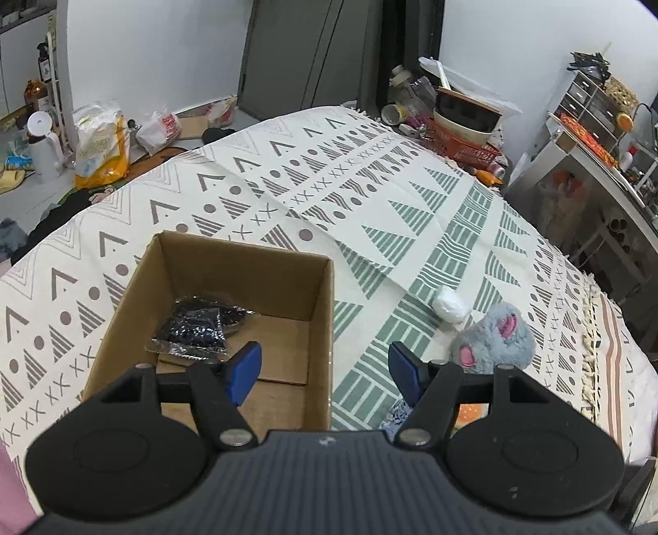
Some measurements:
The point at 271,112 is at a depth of 142.7 cm.
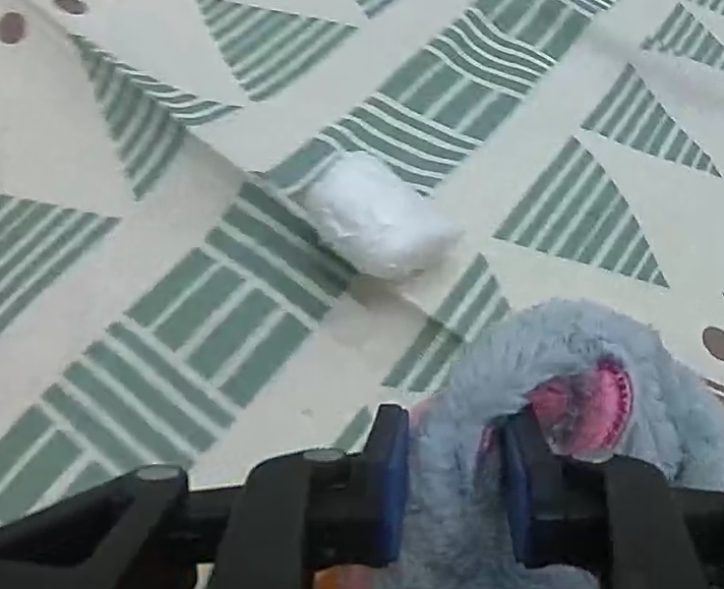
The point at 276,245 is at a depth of 27.9 cm.
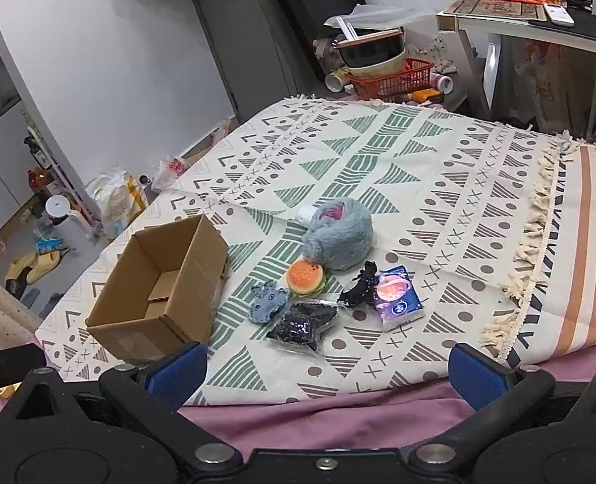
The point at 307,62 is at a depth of 103.5 cm.
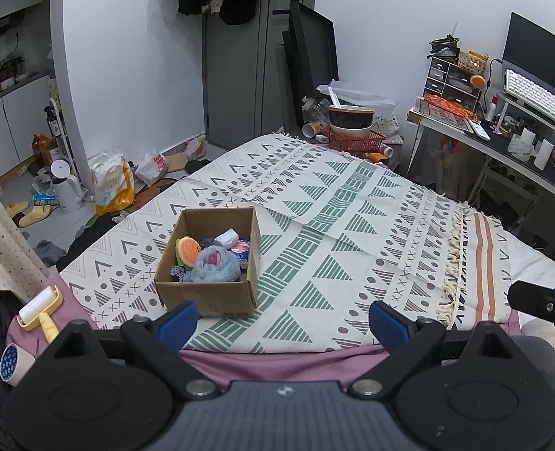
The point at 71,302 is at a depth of 47.4 cm.
